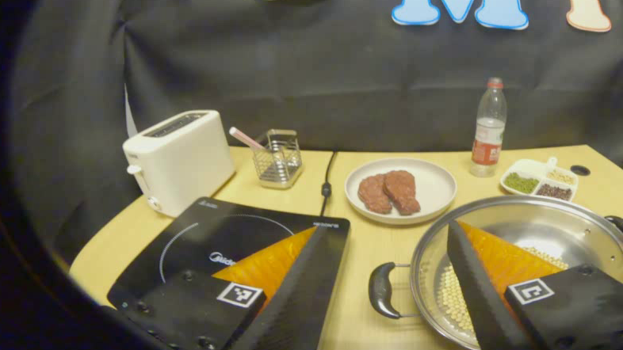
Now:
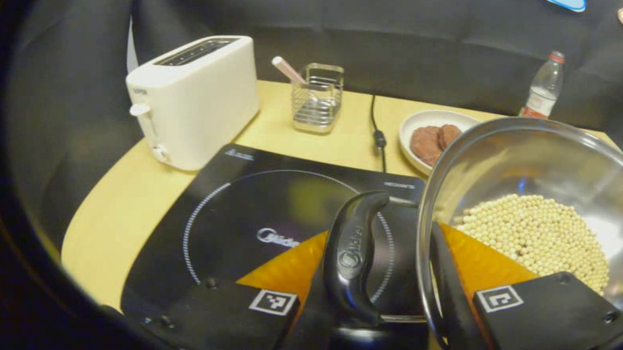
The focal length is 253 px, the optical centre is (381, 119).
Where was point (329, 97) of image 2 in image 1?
[289, 158]
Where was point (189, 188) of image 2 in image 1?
[168, 227]
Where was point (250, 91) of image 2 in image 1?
[224, 155]
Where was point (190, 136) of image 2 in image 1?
[174, 191]
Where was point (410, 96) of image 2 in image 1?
[369, 148]
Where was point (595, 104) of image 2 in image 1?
[564, 118]
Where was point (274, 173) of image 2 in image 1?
[229, 218]
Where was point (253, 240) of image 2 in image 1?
[205, 262]
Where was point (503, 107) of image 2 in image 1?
[459, 144]
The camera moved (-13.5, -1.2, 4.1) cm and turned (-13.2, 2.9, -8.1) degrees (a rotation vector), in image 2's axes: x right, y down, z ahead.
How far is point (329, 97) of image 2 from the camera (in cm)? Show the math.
In image 1: (289, 158)
Lens distortion: too large to triangulate
Depth ~ 45.6 cm
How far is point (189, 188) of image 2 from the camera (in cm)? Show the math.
In image 1: (168, 227)
Lens distortion: too large to triangulate
Depth ~ 23.4 cm
